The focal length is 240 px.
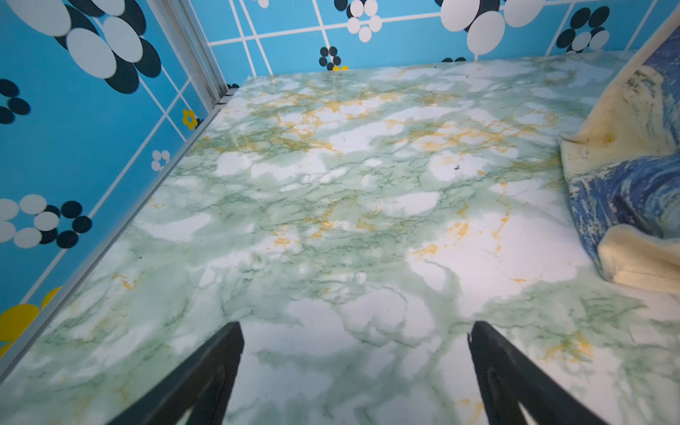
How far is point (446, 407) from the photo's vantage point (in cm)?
12.4

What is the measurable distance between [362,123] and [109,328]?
28.8 cm

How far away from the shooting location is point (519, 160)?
0.235 m

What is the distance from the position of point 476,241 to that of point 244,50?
448 millimetres

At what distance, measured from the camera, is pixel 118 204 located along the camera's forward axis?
292 millimetres

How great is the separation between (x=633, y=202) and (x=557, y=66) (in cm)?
31.4

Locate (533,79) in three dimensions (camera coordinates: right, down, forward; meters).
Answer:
(0.260, -0.162, 0.340)

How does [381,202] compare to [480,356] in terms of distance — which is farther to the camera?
[381,202]

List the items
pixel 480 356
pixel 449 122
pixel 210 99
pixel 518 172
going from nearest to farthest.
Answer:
pixel 480 356 → pixel 518 172 → pixel 449 122 → pixel 210 99

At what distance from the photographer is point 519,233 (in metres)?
0.184

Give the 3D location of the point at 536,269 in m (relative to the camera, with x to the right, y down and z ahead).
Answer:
(0.128, 0.045, 0.166)

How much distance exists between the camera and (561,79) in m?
0.334

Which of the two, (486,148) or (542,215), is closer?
(542,215)

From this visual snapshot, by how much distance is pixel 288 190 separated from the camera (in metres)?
0.236

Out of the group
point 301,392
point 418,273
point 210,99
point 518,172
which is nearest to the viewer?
point 301,392

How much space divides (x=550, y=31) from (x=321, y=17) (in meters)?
0.358

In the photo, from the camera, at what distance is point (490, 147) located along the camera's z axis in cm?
25.2

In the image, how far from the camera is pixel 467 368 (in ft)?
0.439

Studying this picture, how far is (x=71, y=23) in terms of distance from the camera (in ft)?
0.822

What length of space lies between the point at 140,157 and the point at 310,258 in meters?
0.300

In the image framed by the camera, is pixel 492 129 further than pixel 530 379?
Yes

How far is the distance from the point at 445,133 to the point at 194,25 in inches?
16.55

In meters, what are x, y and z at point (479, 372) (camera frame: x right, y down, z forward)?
(0.047, 0.060, 0.088)
